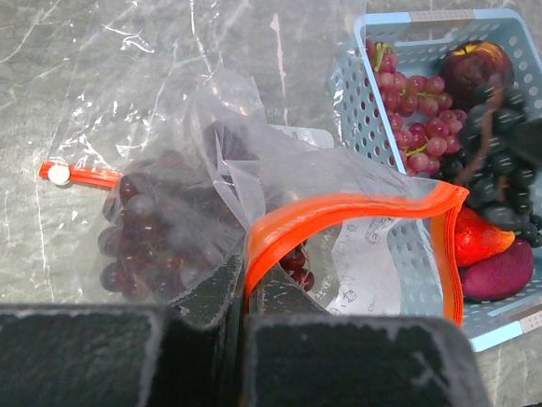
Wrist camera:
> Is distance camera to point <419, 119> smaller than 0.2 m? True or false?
false
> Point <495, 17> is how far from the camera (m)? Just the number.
0.370
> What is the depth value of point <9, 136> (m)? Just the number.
0.298
